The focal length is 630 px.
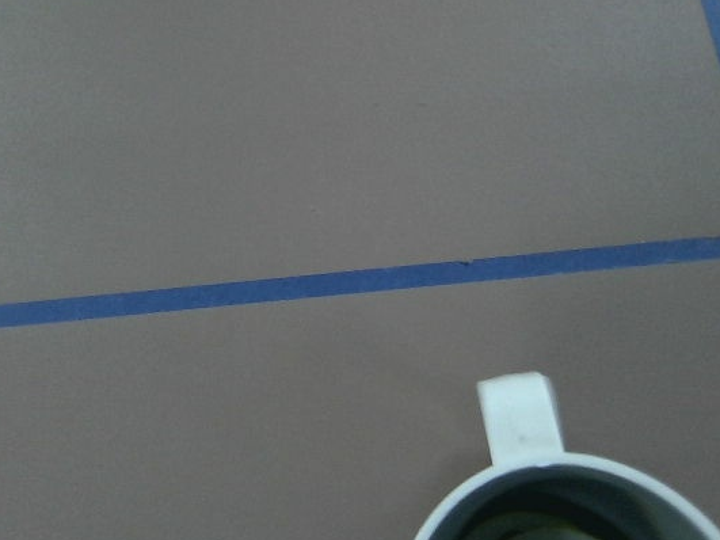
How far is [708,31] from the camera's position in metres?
0.30

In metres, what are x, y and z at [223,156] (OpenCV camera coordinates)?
(-0.061, -0.051, 0.285)

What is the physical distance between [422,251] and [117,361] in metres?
0.14

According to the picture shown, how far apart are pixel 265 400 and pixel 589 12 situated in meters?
0.23

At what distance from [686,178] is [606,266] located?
0.183 feet

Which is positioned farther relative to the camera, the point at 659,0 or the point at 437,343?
the point at 659,0

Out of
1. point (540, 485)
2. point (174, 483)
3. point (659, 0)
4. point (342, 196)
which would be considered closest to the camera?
point (540, 485)

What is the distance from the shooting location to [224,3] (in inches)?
12.12

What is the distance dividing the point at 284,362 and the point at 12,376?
11.2 centimetres

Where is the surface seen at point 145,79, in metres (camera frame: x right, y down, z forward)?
(-0.100, -0.089, 0.296)

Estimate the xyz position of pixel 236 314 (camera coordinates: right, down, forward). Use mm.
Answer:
(-52, 19, 264)

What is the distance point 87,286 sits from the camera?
26.8 cm

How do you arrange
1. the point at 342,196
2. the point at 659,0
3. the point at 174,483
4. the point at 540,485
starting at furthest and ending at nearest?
the point at 659,0 > the point at 342,196 > the point at 174,483 > the point at 540,485

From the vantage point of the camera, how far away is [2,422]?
0.827 feet

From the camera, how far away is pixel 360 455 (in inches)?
9.71

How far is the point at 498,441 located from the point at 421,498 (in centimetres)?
6.1

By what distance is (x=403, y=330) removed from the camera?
0.26 meters

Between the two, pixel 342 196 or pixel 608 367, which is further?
pixel 342 196

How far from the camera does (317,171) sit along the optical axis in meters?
0.28

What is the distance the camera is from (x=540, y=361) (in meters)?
0.26

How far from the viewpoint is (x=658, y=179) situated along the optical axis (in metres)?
0.28

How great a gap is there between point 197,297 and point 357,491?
0.10m

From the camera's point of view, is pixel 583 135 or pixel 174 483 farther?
pixel 583 135
